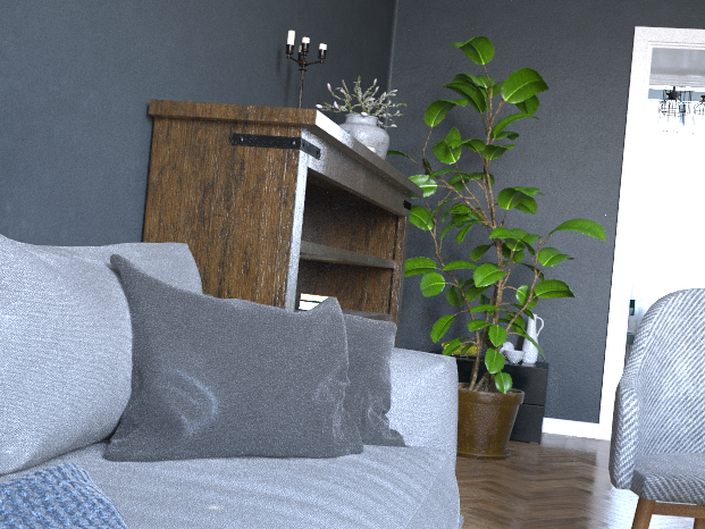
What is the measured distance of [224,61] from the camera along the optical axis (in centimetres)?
321

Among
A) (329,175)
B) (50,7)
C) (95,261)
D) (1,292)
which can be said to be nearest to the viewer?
(1,292)

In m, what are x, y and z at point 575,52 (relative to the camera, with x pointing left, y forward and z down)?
(-1.25, 5.61, -1.18)

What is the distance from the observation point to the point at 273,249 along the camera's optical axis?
2603 millimetres

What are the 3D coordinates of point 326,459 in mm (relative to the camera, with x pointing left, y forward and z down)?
(48, 1855, 359)

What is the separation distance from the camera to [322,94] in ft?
14.6

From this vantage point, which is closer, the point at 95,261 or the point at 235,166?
the point at 95,261

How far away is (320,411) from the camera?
5.95ft

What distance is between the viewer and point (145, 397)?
1672mm

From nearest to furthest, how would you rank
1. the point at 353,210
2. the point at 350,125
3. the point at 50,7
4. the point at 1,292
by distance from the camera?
the point at 1,292 < the point at 50,7 < the point at 350,125 < the point at 353,210

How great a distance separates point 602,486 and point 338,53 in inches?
88.2

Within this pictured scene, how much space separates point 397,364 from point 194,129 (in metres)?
0.87

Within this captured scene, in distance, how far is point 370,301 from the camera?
173 inches

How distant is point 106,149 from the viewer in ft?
8.10

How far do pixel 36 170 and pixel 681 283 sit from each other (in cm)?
854

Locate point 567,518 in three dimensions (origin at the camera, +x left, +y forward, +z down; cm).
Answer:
(-74, 343, 87)

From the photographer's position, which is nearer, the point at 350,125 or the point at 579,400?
the point at 350,125

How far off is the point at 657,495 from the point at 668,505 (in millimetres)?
201

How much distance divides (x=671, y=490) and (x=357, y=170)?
1.58 meters

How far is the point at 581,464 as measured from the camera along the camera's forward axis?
4565 mm

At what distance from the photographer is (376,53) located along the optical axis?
5.46m

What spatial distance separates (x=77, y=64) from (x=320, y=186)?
2.08 m

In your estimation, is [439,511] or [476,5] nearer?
[439,511]
